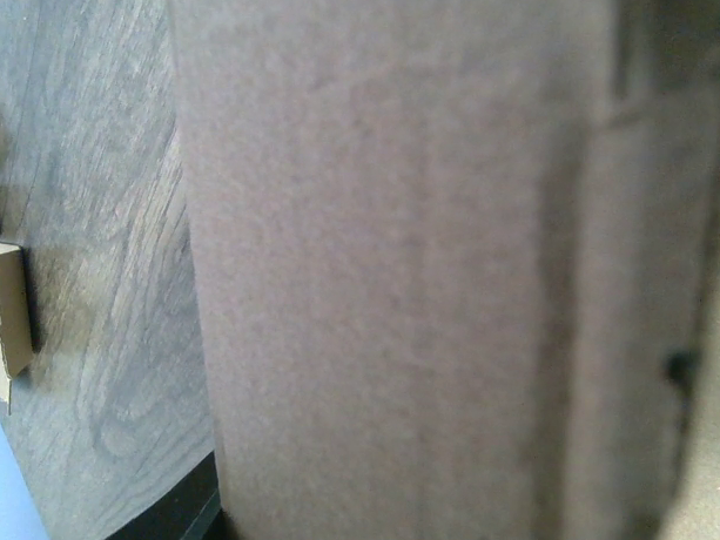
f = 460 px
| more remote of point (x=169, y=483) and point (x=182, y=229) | point (x=169, y=483) |
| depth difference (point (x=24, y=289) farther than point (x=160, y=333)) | 104 millimeters |
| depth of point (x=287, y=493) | 45 millimeters |
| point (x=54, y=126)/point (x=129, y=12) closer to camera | point (x=129, y=12) |
